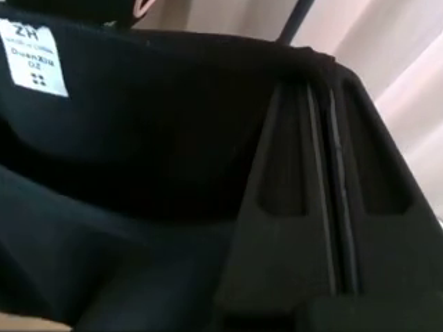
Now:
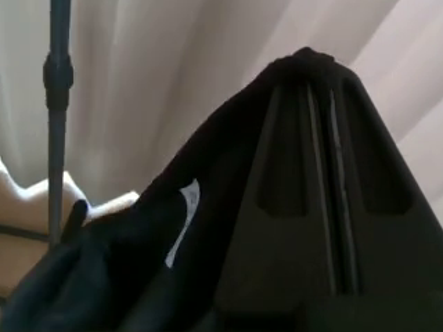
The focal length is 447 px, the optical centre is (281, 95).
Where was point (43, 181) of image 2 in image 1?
hidden
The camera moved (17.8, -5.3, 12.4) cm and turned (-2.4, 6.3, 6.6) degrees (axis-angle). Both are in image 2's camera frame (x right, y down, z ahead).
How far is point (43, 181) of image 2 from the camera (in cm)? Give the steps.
Match in image 1: hidden, so can't triangulate
Depth by eye ~ 114.4 cm
